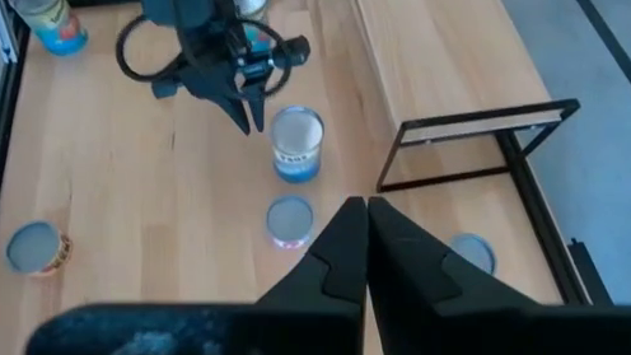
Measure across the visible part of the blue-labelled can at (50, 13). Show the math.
Physical span ~ 6.6 cm
Edge pixels: (32, 29), (66, 1)
Apparent span = sqrt((66 - 32)**2 + (29 - 1)**2) = 44 px
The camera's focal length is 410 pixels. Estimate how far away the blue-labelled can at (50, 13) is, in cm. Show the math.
Distance = focal length * physical span / apparent span = 410 * 6.6 / 44 = 61.5 cm
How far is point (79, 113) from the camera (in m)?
0.62
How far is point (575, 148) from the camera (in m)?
1.57
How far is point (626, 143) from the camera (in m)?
1.60
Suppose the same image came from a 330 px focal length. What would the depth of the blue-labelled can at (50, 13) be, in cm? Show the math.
Distance = focal length * physical span / apparent span = 330 * 6.6 / 44 = 49.5 cm
